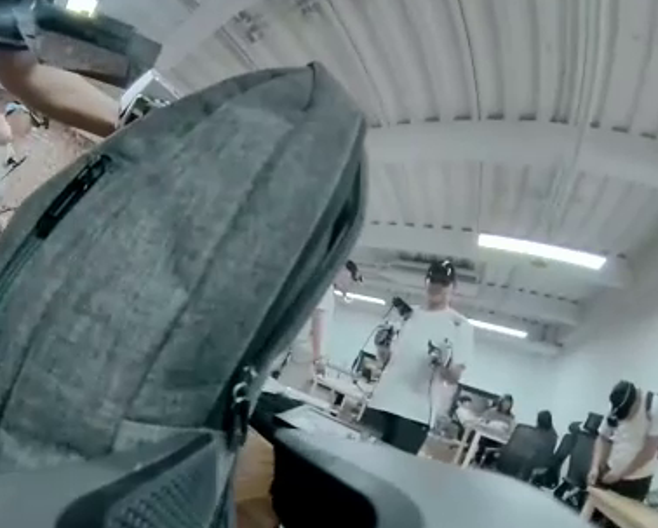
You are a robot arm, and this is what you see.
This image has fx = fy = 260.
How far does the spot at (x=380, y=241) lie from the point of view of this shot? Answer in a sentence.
The estimated depth of the spot at (x=380, y=241) from the camera is 3.91 m.

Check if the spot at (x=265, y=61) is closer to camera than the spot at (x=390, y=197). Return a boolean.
True

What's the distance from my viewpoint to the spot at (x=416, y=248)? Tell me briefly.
The spot at (x=416, y=248) sits 3.68 m from the camera.

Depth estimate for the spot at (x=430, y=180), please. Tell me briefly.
The spot at (x=430, y=180) sits 2.83 m from the camera.

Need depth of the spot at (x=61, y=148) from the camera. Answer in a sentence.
From the lens, the spot at (x=61, y=148) is about 1.92 m away.

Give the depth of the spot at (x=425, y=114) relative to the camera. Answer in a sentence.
From the viewpoint of this photo, the spot at (x=425, y=114) is 2.08 m away.

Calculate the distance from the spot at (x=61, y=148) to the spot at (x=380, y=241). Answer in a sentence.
A straight line from the spot at (x=61, y=148) to the spot at (x=380, y=241) would be 4.25 m long.

